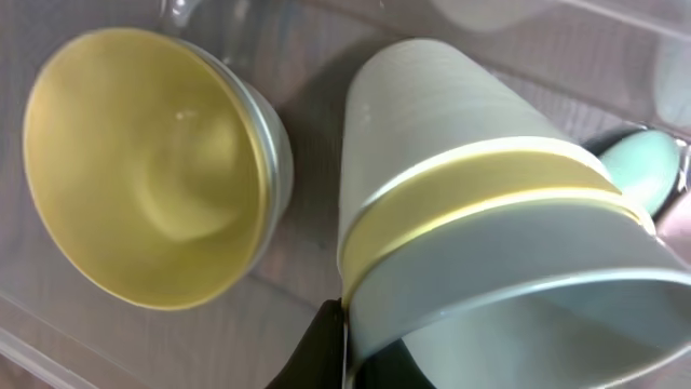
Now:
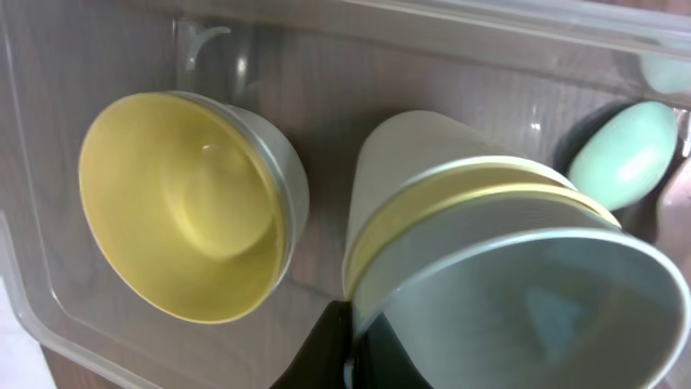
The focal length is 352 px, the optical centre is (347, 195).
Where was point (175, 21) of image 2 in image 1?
out of view
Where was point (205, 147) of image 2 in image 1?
[181, 115]
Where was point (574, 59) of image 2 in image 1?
[590, 78]
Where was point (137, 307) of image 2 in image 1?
[70, 286]
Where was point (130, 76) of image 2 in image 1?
[106, 22]
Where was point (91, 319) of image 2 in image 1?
[9, 295]
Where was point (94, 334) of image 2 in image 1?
[9, 313]
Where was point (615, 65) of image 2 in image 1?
[628, 90]
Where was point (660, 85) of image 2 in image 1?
[665, 114]
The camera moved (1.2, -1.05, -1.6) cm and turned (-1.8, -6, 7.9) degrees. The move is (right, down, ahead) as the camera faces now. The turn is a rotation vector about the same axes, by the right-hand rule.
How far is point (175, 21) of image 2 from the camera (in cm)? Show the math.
In image 1: out of view, so can't triangulate
Estimated depth ≈ 21.2 cm
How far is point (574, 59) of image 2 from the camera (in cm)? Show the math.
In image 1: (590, 78)
Lens distortion: small
Without the rotation = (590, 78) rotated by (1.8, 6, -7.9) degrees = (631, 17)
Shift in x = 631 - 574 = 57 px
Pixels from centre = 631 - 347 = 284 px
Depth = (focal length · move right - pixels from centre · move ahead) / shift = (352 · 1.2 - 284 · (-1.6)) / 57 = (422.4 - (-454.4)) / 57 = 876.8 / 57 = 15.4 cm
